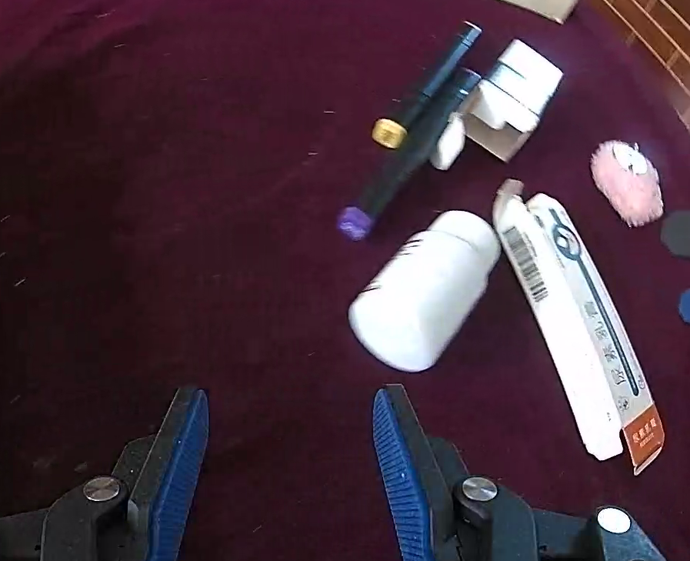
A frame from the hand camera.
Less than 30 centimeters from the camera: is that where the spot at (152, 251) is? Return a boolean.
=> true
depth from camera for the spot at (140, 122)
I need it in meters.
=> approximately 0.203 meters
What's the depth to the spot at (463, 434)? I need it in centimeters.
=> approximately 17.5 centimeters
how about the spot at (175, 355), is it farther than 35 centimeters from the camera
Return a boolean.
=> false
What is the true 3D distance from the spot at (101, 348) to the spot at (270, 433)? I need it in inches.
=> approximately 2.7 inches
